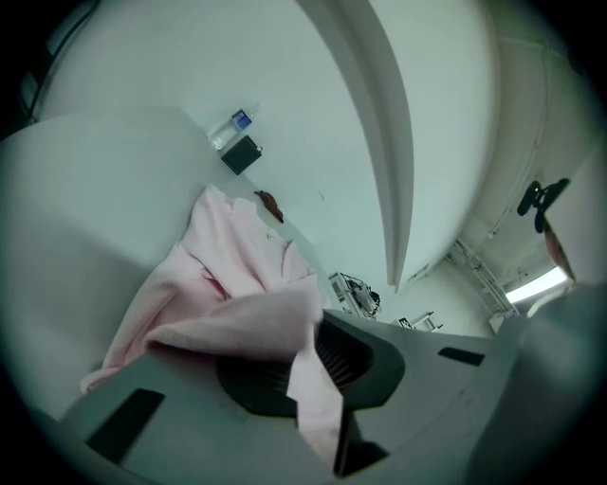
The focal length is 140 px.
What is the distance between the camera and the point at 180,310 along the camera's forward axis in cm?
10.1

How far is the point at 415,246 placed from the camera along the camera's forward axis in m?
1.296

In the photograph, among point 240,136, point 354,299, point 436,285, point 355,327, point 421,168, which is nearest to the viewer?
point 355,327

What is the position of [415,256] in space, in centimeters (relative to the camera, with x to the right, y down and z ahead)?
(134.1, 18.9, 151.4)

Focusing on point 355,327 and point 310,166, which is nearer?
point 355,327

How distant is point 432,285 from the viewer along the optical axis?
8.457 ft

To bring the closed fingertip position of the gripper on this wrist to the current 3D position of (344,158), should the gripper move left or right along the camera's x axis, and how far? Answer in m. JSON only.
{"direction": "right", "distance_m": 0.173}

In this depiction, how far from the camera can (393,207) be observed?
0.983 meters

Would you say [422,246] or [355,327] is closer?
[355,327]

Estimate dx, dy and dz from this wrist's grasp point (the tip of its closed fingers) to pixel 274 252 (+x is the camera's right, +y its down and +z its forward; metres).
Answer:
(-0.097, -0.022, 0.273)

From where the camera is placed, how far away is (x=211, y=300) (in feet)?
0.456

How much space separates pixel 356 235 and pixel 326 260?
0.324 meters

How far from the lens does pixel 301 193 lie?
69.3 cm

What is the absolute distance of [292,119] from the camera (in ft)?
1.476

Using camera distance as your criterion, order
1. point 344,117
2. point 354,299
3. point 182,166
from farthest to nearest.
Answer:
point 354,299, point 344,117, point 182,166

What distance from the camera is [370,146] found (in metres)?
0.607

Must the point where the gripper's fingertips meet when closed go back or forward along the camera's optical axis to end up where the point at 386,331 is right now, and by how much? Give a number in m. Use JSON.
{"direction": "back", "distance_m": 0.045}

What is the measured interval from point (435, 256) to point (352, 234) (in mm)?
2224

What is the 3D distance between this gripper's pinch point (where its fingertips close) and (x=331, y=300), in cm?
53.3

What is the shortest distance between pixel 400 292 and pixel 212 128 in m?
3.828

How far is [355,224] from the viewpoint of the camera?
38.59 inches

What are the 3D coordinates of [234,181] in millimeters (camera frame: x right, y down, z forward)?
(-236, -195, 417)

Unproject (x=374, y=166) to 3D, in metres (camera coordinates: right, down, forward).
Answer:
(0.368, -0.413, 0.693)

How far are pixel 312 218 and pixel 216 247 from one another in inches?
26.78

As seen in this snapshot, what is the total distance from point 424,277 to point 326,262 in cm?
308.2

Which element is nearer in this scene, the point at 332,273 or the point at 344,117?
the point at 344,117

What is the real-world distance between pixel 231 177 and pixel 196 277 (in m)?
0.400
